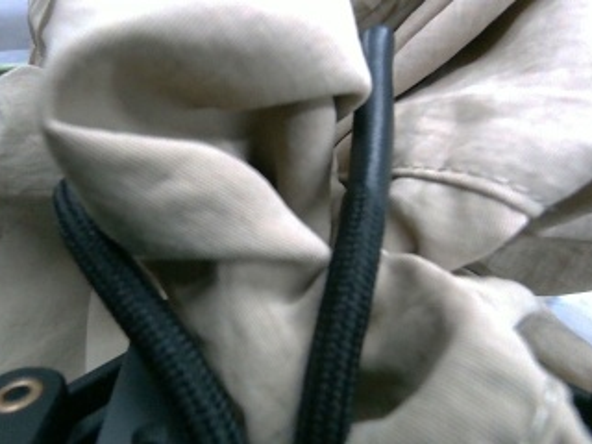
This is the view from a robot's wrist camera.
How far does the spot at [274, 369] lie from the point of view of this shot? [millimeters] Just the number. 68
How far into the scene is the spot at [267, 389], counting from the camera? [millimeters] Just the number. 67
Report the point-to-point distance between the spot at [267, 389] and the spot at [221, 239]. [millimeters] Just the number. 26
